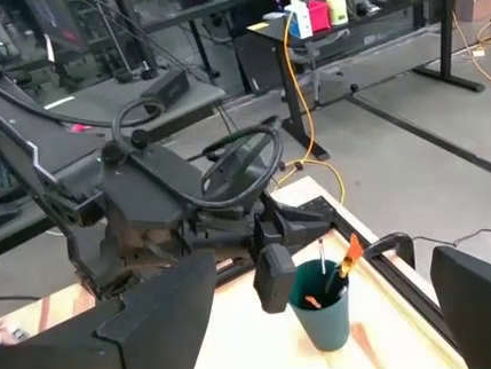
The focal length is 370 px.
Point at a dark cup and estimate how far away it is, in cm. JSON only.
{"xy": [325, 322], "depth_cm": 44.3}
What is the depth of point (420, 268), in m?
1.646
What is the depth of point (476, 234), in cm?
174.0
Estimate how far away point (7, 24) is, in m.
2.842
